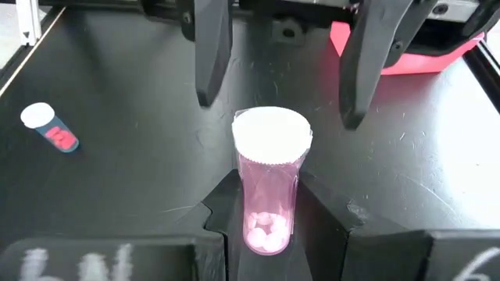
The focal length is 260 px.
how wide the white cap at x=271, y=129 is?
A: 2.6 cm
B: 1.2 cm
C: 11.4 cm
D: 5.4 cm
A

